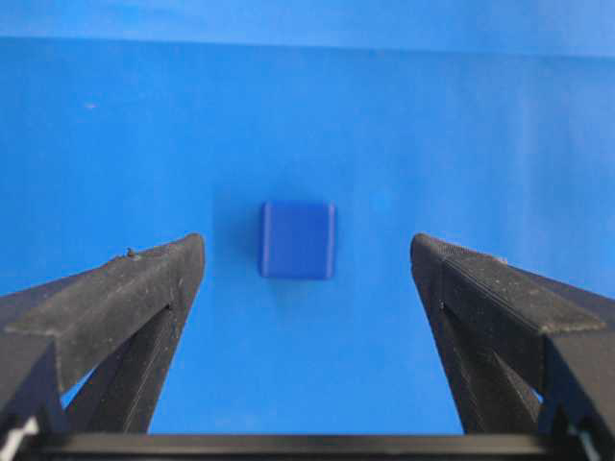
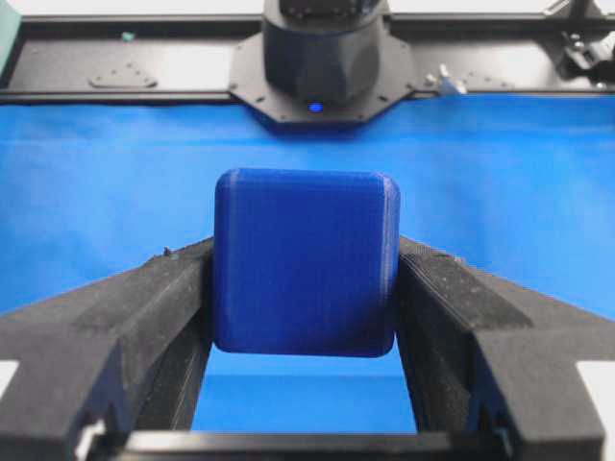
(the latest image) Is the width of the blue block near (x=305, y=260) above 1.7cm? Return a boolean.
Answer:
true
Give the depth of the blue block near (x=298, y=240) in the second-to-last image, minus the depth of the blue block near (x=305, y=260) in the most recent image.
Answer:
17.9cm
